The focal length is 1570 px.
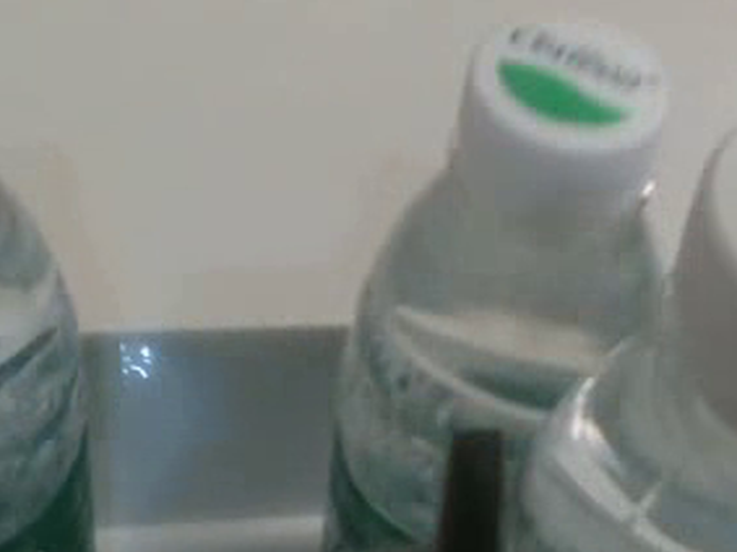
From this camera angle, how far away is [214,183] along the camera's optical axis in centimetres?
48.8

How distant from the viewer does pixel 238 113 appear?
510 millimetres

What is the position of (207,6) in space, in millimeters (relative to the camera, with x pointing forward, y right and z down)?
(544, -56, -94)

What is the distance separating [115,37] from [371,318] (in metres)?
0.279

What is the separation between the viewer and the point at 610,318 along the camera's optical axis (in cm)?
26.4

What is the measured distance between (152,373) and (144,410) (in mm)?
14

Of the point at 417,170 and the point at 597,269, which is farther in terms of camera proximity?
the point at 417,170

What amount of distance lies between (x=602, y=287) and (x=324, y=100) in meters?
0.272

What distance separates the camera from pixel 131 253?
0.466 meters

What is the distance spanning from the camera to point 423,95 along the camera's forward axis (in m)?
0.525

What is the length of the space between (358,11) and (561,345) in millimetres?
309

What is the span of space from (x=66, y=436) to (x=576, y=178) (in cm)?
11.0

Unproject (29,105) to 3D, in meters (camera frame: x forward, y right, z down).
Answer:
(0.504, -0.108, -0.054)

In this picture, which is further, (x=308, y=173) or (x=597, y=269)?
(x=308, y=173)

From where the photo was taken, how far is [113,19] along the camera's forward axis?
21.08 inches

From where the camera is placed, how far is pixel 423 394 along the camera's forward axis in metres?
0.272

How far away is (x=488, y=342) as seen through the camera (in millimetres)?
263

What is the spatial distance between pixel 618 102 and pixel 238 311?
0.234 meters

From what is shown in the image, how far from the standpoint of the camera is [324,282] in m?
0.465

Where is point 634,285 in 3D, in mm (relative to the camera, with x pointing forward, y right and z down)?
(265, 45, 2)
